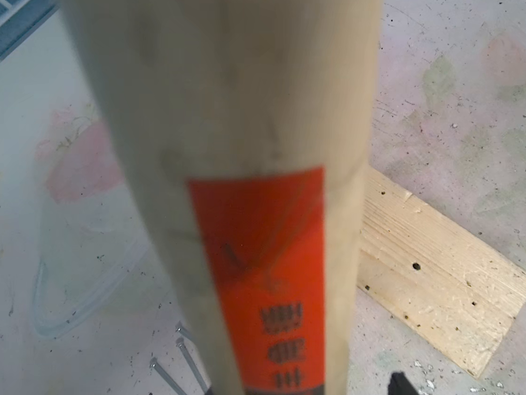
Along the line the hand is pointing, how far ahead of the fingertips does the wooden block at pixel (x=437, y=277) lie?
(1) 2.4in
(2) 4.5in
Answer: 2
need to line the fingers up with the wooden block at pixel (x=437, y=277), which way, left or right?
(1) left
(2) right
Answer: 2
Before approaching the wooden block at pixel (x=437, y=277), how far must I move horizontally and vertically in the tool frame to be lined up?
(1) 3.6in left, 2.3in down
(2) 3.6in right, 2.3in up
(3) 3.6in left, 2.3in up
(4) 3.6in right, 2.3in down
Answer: 4
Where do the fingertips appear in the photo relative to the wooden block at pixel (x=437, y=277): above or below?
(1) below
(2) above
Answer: 1
